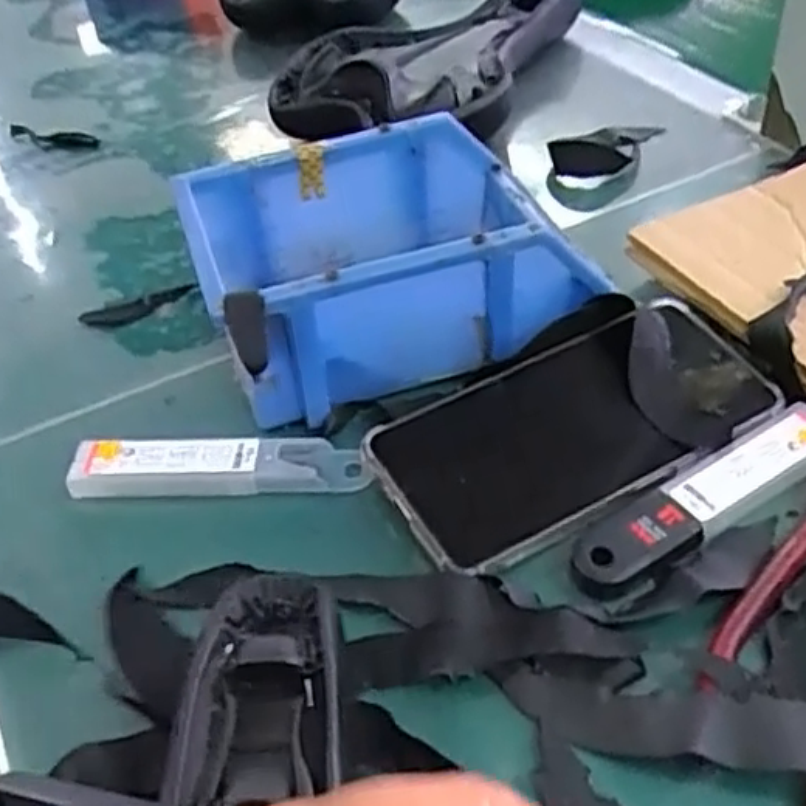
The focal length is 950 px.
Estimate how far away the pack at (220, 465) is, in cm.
40.3
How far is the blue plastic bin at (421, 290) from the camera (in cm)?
44.4
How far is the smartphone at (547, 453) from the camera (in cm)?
39.2
